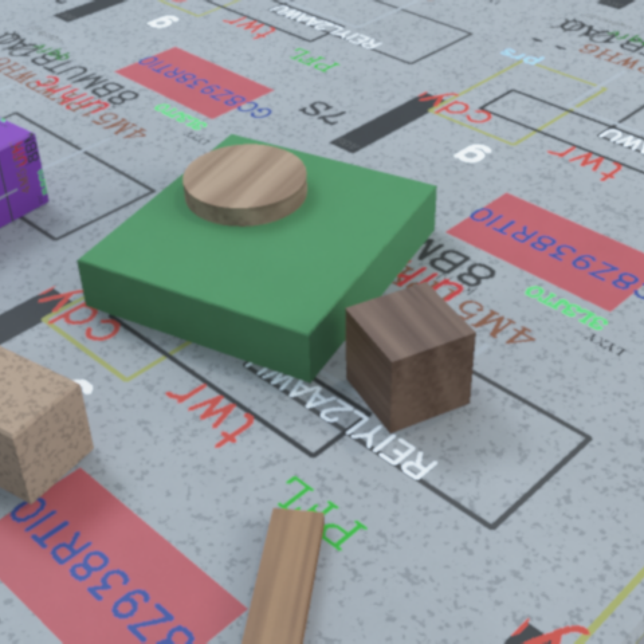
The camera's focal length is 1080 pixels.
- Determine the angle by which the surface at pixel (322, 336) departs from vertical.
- around 0 degrees
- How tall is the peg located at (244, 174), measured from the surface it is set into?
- around 7 millimetres
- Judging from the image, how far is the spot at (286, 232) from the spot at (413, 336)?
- around 77 millimetres
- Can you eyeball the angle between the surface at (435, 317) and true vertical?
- around 90 degrees
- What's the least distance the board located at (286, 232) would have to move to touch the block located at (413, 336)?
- around 9 millimetres
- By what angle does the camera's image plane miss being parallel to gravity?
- around 38 degrees
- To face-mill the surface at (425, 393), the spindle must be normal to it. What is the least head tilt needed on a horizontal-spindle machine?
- around 0 degrees
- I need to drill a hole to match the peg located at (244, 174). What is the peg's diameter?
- around 43 millimetres
